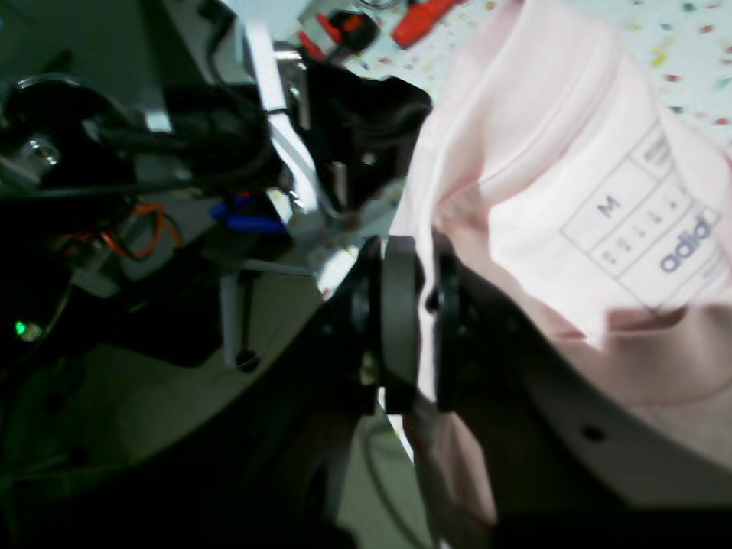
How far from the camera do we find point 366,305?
0.299 ft

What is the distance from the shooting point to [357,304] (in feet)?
0.293

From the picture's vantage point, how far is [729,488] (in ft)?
0.138

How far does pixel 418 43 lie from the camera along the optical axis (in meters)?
0.495

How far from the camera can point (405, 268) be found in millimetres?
93

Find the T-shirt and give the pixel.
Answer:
(583, 176)

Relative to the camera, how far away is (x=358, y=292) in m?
0.092

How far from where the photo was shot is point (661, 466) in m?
0.046
